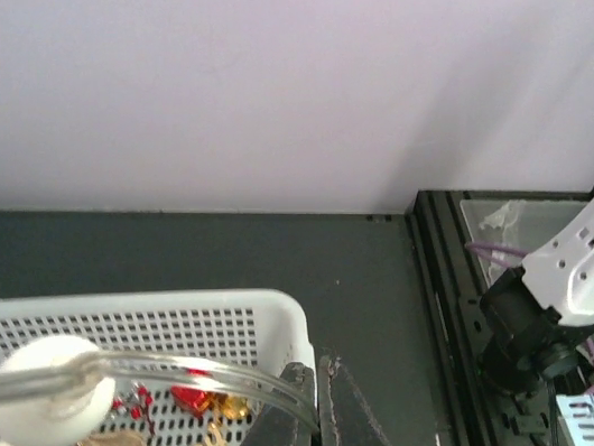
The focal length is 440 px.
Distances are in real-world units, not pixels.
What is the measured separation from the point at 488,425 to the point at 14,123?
2.307ft

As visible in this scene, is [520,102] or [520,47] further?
[520,102]

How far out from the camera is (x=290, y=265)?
590 millimetres

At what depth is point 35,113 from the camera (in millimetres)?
614

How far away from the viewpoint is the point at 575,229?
13.38 inches

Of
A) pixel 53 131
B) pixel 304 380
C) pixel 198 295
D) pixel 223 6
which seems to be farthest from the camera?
pixel 53 131

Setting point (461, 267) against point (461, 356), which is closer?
point (461, 356)

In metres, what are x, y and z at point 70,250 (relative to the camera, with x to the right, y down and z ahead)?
(-0.308, 0.038, 0.610)

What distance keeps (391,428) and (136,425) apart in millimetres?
252

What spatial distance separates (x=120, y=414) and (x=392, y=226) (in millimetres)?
419

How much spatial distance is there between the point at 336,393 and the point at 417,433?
1.363 ft

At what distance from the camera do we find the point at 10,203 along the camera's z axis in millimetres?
729

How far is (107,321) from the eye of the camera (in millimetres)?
427

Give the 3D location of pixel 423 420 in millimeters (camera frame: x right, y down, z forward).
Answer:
(129, 202, 438)

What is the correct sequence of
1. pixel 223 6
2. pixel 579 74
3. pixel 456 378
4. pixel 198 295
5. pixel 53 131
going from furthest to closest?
pixel 53 131
pixel 579 74
pixel 223 6
pixel 456 378
pixel 198 295

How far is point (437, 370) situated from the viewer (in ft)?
1.578

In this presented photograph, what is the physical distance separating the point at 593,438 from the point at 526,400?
0.238 feet

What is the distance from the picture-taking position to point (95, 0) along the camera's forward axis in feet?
1.675

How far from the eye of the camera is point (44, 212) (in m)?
0.682

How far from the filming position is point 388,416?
1.452 feet

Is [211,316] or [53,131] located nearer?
[211,316]

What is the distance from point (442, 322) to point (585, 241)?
233 millimetres

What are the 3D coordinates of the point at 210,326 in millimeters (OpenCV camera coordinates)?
(-85, 103, 437)
